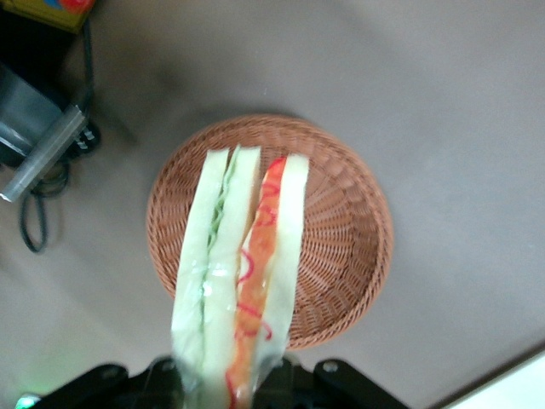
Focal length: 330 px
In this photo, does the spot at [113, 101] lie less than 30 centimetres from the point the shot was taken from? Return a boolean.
False
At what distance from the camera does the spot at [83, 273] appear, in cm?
Roughly 50.4 centimetres.
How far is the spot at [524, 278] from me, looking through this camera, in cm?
It's 40.3 centimetres away.
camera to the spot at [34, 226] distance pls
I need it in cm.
I'd estimate 49.2 centimetres.
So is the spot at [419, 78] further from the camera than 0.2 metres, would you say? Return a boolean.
True
